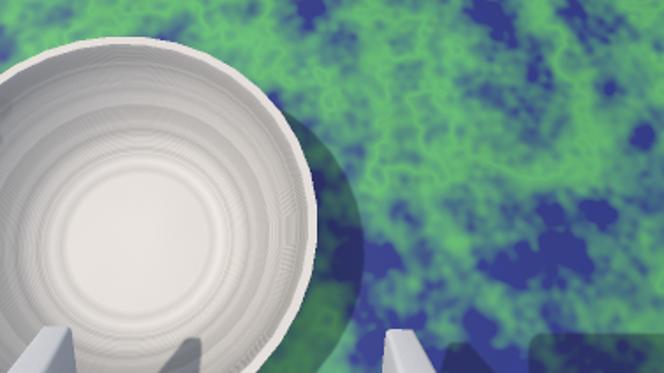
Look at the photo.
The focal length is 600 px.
[request] How much larger is the depth of pixel (x=377, y=43) than that of the bowl at (x=113, y=231)? Use millimetres. Return JSON.
[reply] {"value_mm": 40}
[request] How do pixel (x=499, y=73) and pixel (x=154, y=284) compare, which is closer to the camera? Return JSON.
[reply] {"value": "pixel (x=154, y=284)"}
[request] At what distance from the camera does pixel (x=446, y=14) appear? Use millimetres. Return JSON.
[reply] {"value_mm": 276}
